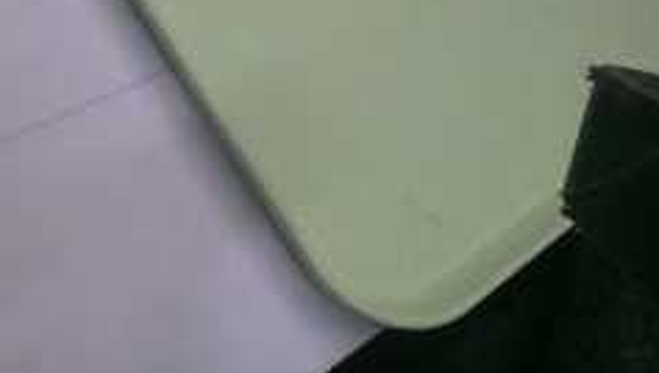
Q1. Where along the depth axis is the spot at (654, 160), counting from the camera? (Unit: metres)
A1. 0.08

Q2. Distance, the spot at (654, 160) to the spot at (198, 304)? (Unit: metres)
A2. 0.13

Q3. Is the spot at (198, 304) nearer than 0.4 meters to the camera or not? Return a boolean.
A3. True

